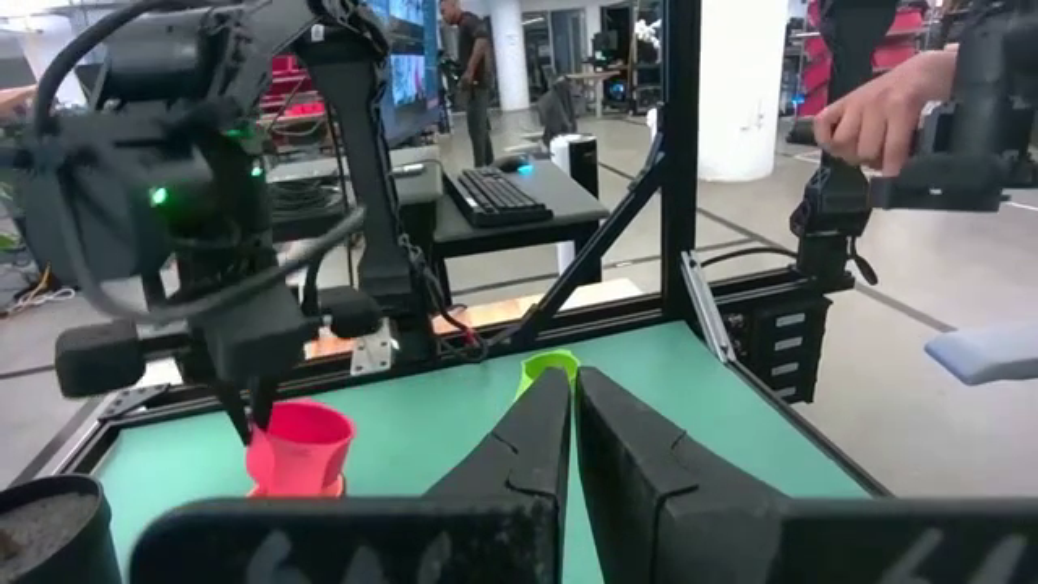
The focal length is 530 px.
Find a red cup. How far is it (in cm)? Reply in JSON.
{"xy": [294, 453], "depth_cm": 37.1}
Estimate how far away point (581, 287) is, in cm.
85.7
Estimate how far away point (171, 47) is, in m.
0.275
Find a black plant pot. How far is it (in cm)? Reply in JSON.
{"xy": [55, 511], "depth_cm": 39.3}
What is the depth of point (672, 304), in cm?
72.8
